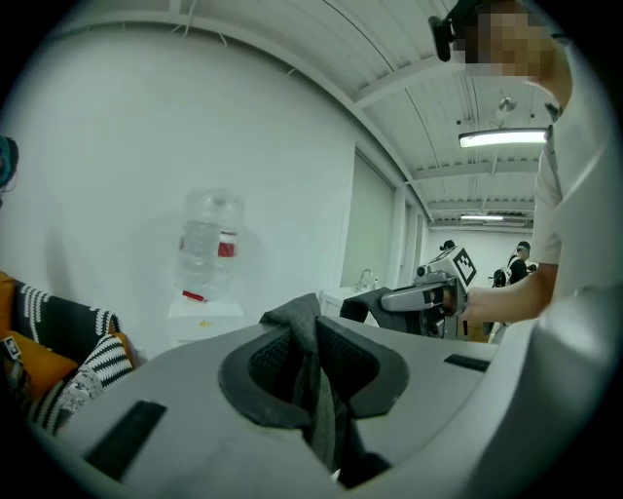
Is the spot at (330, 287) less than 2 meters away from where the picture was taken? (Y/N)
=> Y.
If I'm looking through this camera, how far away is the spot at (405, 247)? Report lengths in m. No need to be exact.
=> 3.24 meters.
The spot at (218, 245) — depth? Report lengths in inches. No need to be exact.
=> 20 inches.
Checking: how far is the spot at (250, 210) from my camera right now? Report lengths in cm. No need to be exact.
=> 85 centimeters.
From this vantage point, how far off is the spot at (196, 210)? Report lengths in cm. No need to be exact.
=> 47 centimeters.
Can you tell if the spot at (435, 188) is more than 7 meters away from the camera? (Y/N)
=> N.
